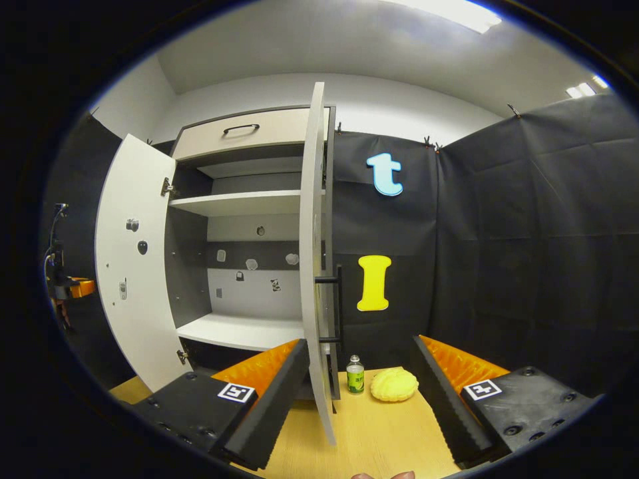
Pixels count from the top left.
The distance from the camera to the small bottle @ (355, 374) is 0.57 m.
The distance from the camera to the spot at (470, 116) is 1.38 m.
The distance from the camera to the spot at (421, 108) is 1.36 m.
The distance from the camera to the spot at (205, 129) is 0.48 m.
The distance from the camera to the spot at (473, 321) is 0.66 m.
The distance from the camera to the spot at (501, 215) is 0.60 m.
